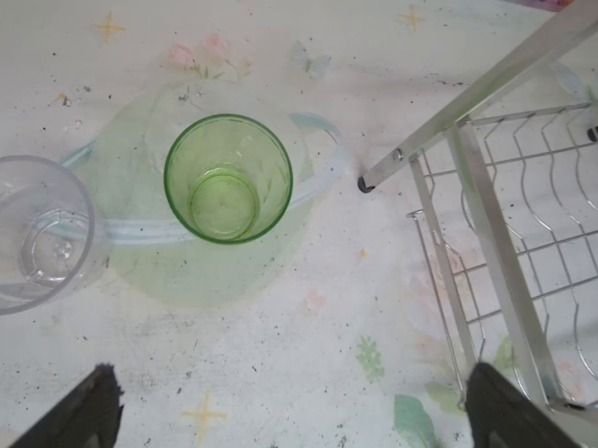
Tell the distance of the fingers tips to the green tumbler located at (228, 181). 253 millimetres away.
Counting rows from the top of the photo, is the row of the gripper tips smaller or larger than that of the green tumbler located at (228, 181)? The row number is larger for the gripper tips.
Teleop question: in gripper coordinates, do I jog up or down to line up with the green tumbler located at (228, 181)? It's down in the gripper's frame.
